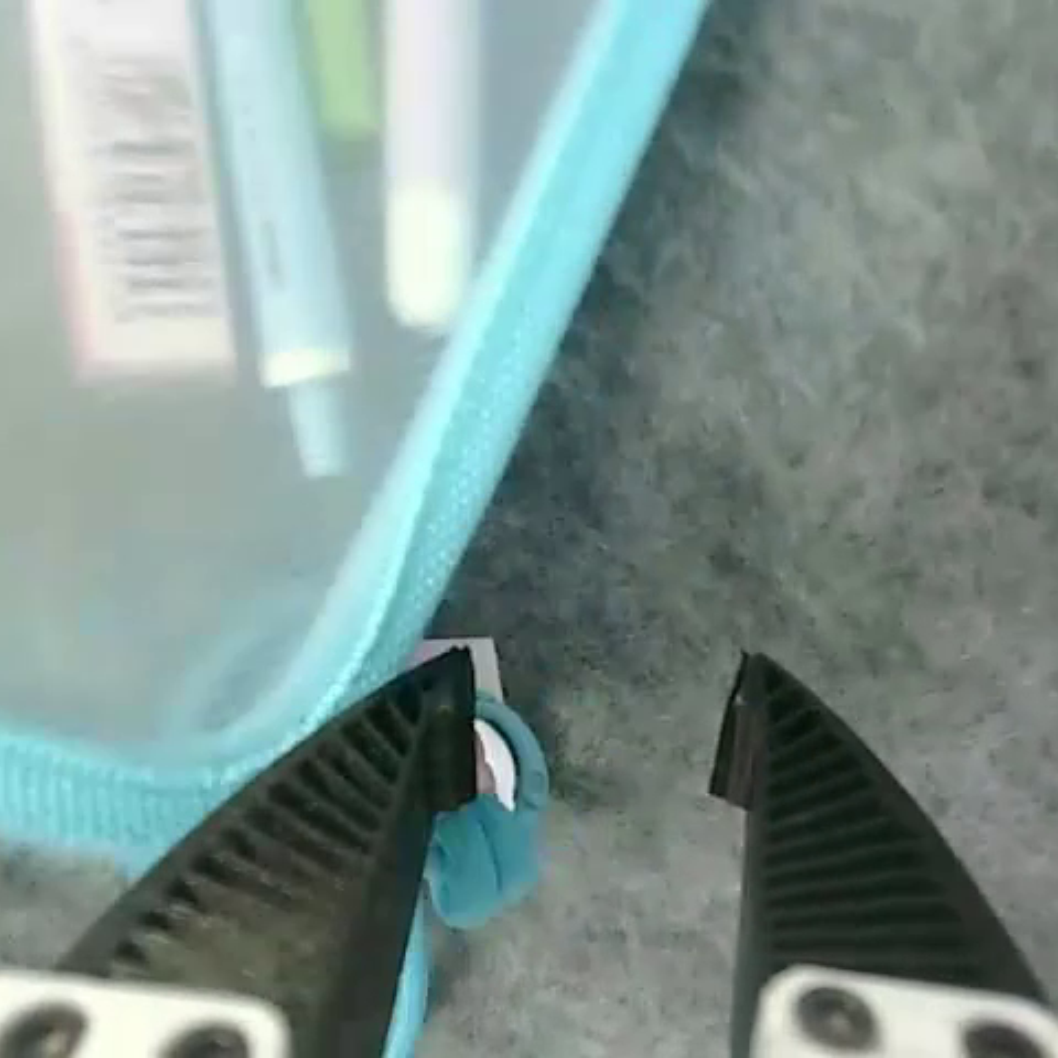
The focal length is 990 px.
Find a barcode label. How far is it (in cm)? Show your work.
Pixel: (133, 186)
Endpoints: (52, 193), (214, 174)
Apparent span = √((214 − 52)² + (193 − 174)²) = 163 px
True span ≈ 2.4 cm
Distance = focal length × true span ÷ apparent span = 990 × 2.4 ÷ 163 = 14.6 cm
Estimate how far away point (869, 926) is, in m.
0.086
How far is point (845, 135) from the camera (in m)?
0.145
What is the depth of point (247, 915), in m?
0.085
